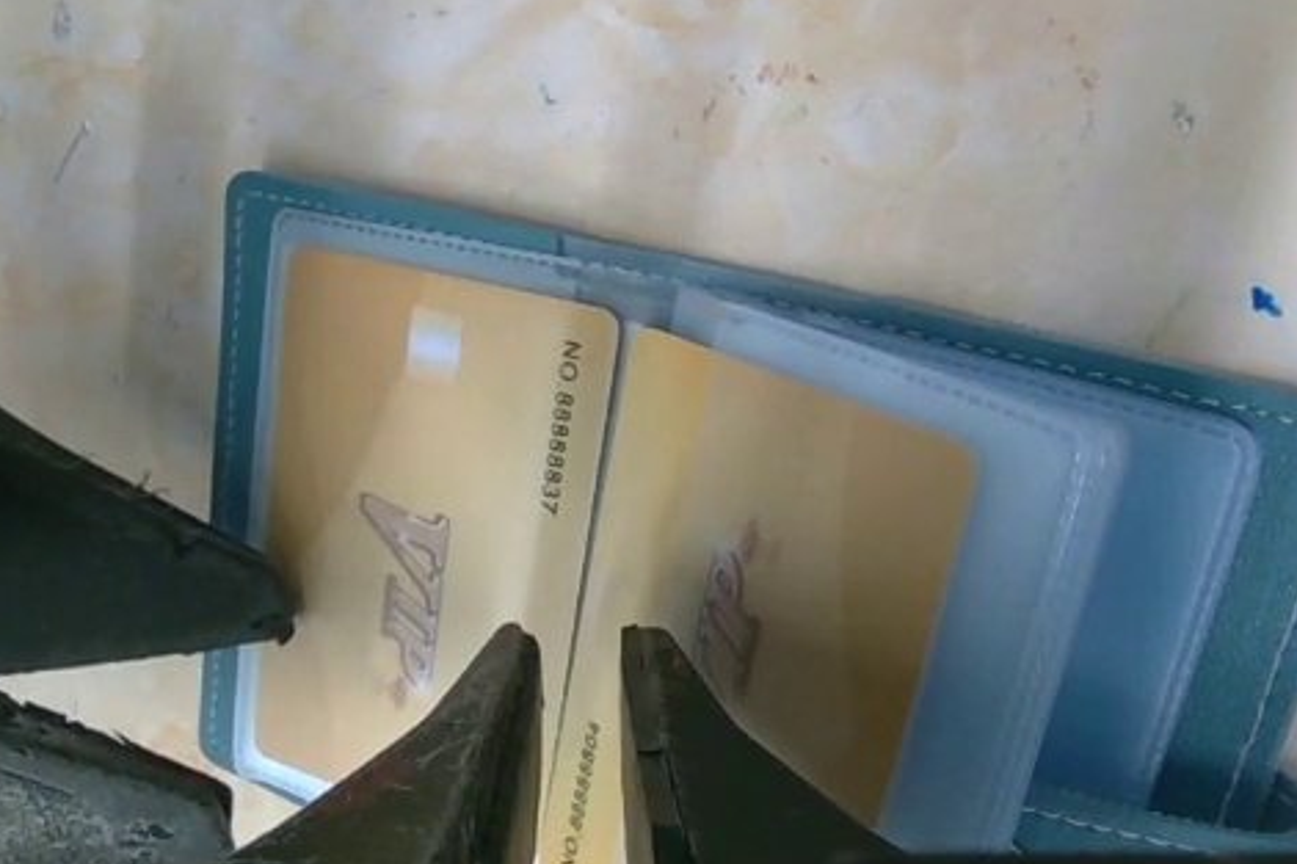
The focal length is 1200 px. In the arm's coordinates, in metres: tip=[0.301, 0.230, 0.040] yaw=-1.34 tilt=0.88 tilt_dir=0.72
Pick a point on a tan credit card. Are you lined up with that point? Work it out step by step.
Tan credit card: at (448, 371)
Where the gripper would land if lowered straight down: (673, 608)
Offset right in the image ≈ -0.032 m
Offset up in the image ≈ 0.033 m
Image right, in the arm's axes = (cos(yaw), sin(yaw)) = (cos(-1.34), sin(-1.34)) = (0.229, -0.973)
Image up, in the arm's axes = (-sin(yaw), cos(yaw)) = (0.973, 0.229)
Move = offset right · image right + offset up · image up = -0.032 · (0.229, -0.973) + 0.033 · (0.973, 0.229) = (0.025, 0.039) m
Target = tip + move = (0.301, 0.230) + (0.025, 0.039) = (0.326, 0.269) m
Distance to move = √(0.025² + 0.039²) = 0.046 m
Lined up (within 0.02 m)? 0.046 ≥ 0.02, so no
